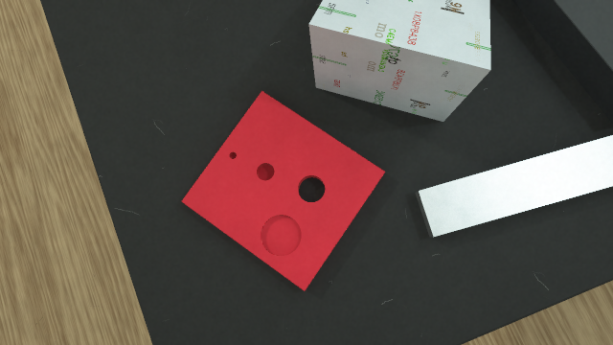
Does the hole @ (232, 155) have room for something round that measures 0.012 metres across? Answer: no
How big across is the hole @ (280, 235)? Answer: 0.030 metres
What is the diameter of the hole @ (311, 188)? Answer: 0.021 metres
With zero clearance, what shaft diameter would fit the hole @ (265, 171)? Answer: 0.014 metres
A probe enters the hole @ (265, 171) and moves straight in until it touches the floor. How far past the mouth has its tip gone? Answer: 0.009 metres
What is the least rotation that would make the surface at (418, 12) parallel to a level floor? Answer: 33 deg
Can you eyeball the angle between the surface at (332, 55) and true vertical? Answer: 0 deg
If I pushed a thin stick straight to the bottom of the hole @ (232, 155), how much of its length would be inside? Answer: 0.006 metres
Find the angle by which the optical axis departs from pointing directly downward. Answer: 10 deg
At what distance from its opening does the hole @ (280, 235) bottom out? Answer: 0.004 metres
